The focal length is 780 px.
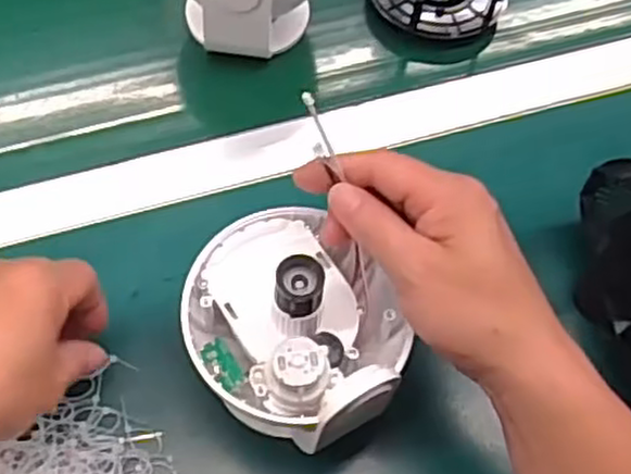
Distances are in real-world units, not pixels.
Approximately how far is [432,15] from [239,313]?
0.305 m

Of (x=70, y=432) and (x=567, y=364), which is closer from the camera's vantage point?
(x=567, y=364)

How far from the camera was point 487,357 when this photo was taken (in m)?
0.355

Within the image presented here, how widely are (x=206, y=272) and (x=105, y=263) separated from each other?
9.9 centimetres

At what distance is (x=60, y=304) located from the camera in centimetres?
36.5

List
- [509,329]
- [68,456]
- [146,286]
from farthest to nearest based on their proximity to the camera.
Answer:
[146,286], [68,456], [509,329]

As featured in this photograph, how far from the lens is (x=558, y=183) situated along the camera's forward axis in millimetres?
529

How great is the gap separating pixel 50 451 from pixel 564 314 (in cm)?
32.0

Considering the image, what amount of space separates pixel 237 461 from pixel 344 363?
0.097 meters

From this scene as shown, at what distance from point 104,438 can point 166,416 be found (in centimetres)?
3.8

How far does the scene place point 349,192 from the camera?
1.282 ft

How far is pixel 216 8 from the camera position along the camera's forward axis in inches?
20.46

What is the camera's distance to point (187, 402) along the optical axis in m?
0.451

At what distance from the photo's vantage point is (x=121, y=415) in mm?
438

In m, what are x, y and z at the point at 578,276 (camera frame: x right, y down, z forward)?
(0.161, 0.025, 0.501)

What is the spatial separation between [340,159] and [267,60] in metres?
0.218

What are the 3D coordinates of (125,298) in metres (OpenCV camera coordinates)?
(-0.118, 0.038, 0.474)

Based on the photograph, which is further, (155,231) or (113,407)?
(155,231)

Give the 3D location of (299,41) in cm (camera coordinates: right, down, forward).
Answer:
(-1.4, -14.7, 59.8)

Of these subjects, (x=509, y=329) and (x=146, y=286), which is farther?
(x=146, y=286)

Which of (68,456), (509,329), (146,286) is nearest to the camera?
(509,329)

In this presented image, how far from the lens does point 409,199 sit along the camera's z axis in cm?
37.4

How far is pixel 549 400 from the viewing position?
0.352 metres
